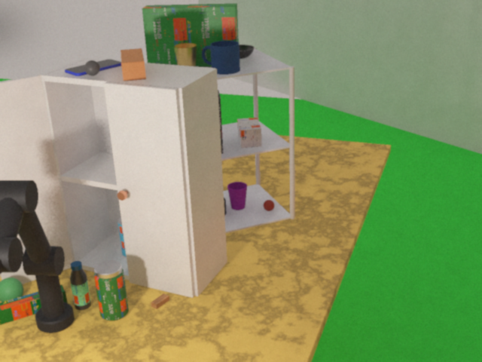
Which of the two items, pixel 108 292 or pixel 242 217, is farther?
pixel 242 217

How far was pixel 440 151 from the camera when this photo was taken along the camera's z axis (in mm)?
4906

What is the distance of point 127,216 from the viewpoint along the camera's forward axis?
1.755 meters

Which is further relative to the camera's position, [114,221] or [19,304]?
[114,221]

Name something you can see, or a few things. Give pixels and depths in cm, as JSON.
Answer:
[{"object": "cup", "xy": [237, 194], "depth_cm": 220.8}, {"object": "ball", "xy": [10, 289], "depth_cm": 175.0}]

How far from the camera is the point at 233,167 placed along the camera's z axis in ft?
8.552

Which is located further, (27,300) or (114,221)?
(114,221)

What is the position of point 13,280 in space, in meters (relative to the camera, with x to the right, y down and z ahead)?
(-0.630, 0.275, 1.770)

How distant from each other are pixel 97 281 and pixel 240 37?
5.391 m

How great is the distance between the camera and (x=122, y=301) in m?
1.683

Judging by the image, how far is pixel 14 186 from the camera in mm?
1423

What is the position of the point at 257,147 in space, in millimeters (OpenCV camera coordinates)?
(53, -109, 2074)

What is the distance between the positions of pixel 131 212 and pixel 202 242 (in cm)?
21.3

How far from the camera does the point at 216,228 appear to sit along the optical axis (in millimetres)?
1836

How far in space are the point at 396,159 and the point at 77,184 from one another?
3354mm

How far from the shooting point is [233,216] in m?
2.204

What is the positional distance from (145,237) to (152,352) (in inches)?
12.86

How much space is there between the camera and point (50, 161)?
5.887 feet
